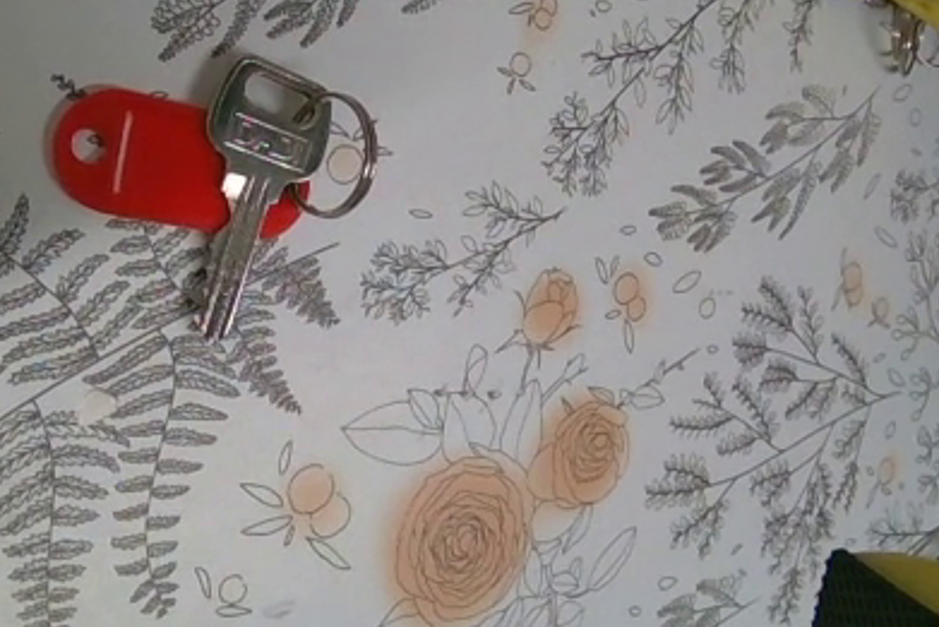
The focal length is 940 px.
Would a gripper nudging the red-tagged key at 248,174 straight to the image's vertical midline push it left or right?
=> right
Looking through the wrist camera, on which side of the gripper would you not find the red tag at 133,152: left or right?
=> right
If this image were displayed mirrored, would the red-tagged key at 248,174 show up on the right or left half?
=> right
